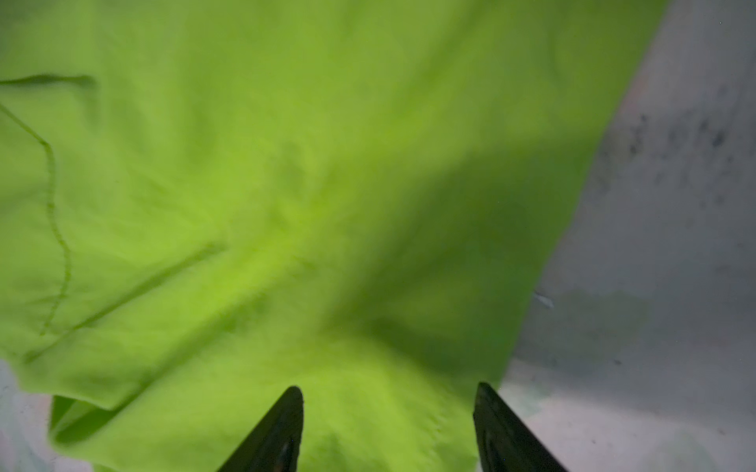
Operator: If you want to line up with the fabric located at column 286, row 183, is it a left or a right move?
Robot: left
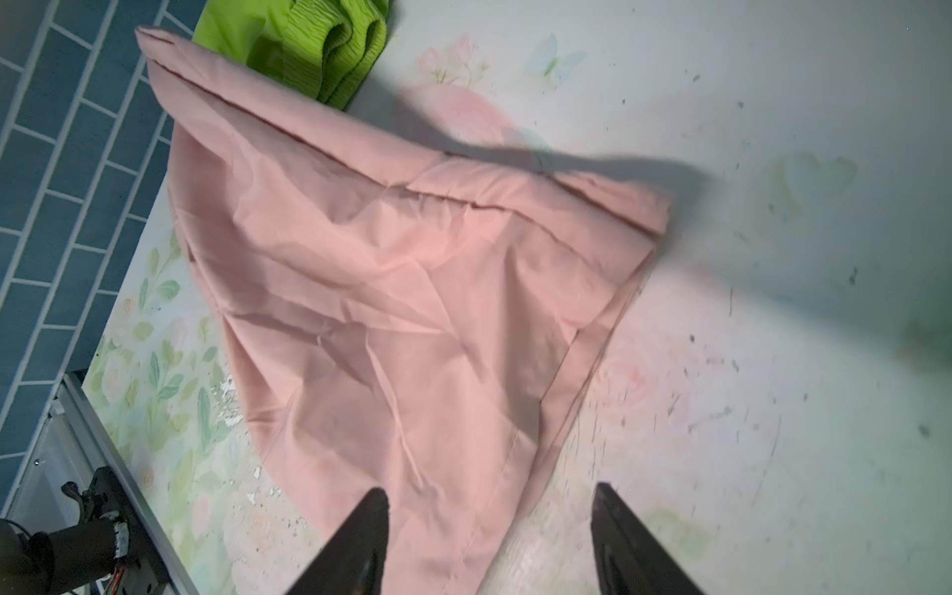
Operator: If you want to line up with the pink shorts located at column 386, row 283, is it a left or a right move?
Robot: left
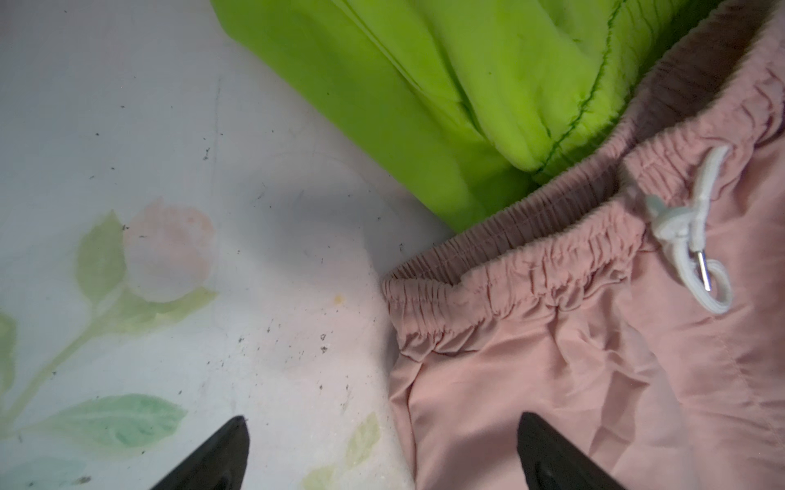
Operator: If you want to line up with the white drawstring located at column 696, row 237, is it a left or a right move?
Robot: right
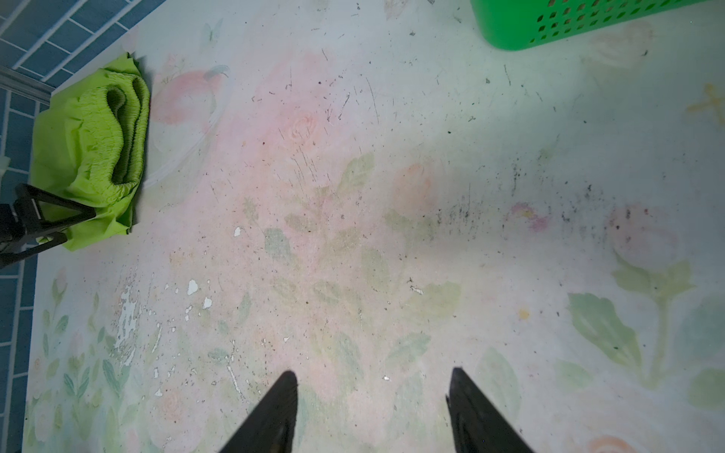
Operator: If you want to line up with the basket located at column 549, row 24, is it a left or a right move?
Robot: right
